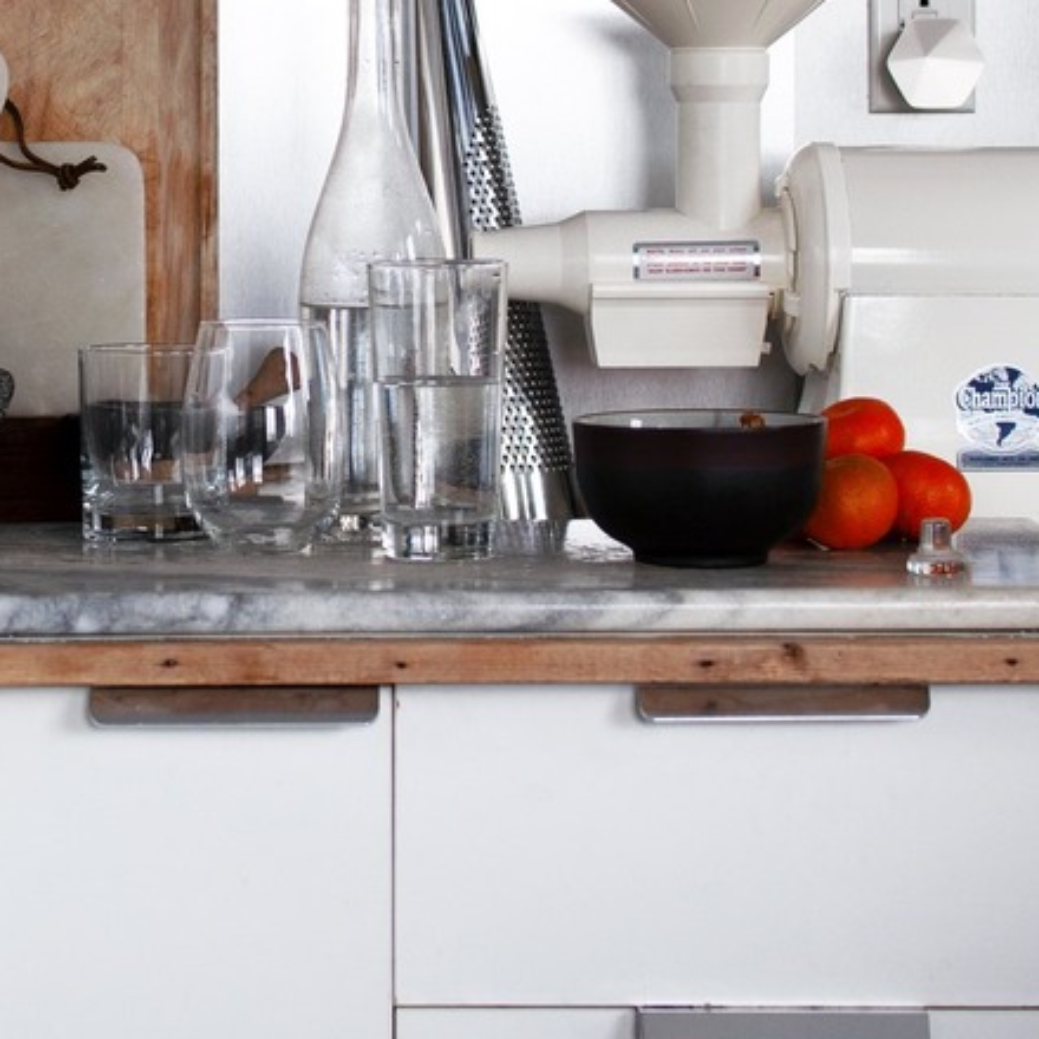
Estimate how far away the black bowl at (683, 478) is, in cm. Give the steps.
Edge pixels: (576, 487), (821, 487)
True size ≈ 15.6 cm
Apparent size = 821 - 576 = 245 px
Focal length ≈ 2620 px
Distance from the camera = focal length × true size / apparent size = 2620 × 15.6 / 245 = 166.8 cm
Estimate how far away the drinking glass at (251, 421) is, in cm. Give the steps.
Edge pixels: (259, 321), (259, 549)
True size ≈ 15.6 cm
Apparent size = 549 - 321 = 228 px
Distance from the camera = focal length × true size / apparent size = 2620 × 15.6 / 228 = 179.3 cm
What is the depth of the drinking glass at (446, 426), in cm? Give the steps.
Edge pixels: (436, 262), (436, 558)
True size ≈ 19.4 cm
Apparent size = 558 - 262 = 296 px
Distance from the camera = focal length × true size / apparent size = 2620 × 19.4 / 296 = 171.7 cm
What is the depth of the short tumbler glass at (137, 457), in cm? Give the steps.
Edge pixels: (132, 343), (137, 543)
True size ≈ 13.7 cm
Apparent size = √((137 - 132)² + (543 - 343)²) = 200 px
Distance from the camera = focal length × true size / apparent size = 2620 × 13.7 / 200 = 179.5 cm
